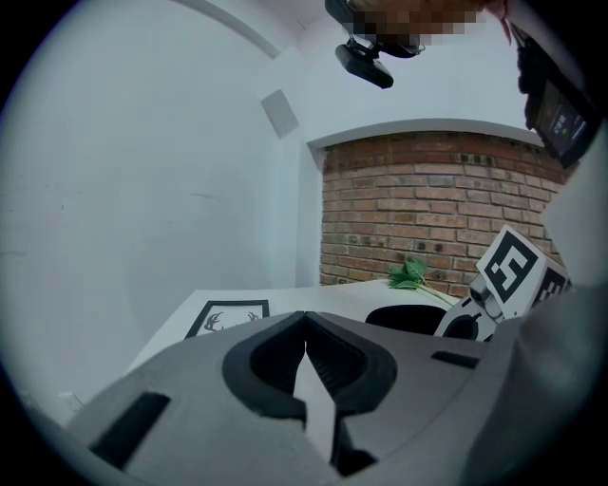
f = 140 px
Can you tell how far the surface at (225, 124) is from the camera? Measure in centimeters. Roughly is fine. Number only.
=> 45
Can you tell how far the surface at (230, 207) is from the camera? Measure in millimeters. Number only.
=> 528
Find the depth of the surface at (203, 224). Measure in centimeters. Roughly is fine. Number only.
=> 45
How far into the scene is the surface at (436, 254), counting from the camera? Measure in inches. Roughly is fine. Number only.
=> 19
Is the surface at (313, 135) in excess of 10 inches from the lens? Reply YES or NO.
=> YES
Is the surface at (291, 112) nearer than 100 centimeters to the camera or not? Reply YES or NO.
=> YES
